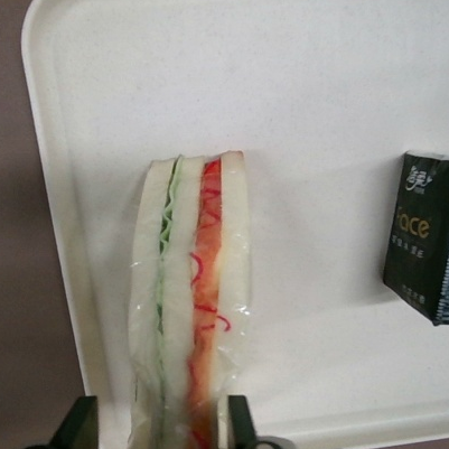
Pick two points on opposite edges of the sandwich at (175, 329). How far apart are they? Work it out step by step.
Real size: about 4.3 cm
Opposite edges: (128, 327), (245, 332)
Size in the image = sqrt((245 - 128)^2 + (332 - 327)^2) = 117 px
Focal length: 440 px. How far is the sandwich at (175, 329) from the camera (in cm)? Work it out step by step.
Distance from the camera = focal length * real size / size in the image = 440 * 4.3 / 117 = 16.2 cm
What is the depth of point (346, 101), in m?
0.22
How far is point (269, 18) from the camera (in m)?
0.21
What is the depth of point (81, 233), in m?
0.23
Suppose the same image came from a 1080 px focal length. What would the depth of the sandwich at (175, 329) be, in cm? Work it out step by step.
Distance from the camera = focal length * real size / size in the image = 1080 * 4.3 / 117 = 39.7 cm
